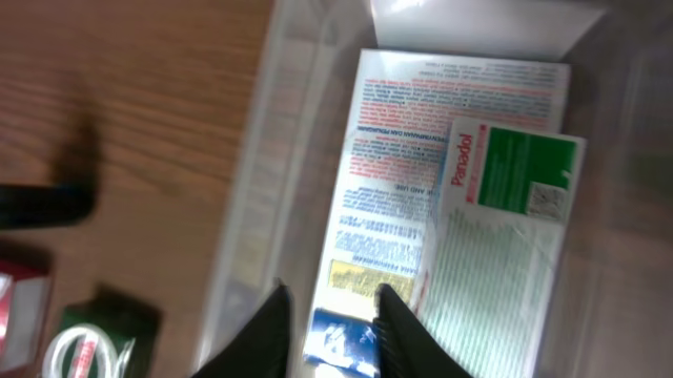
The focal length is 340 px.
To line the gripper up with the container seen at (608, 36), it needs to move 15 centimeters to the right.
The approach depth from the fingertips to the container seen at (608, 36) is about 13 centimeters.
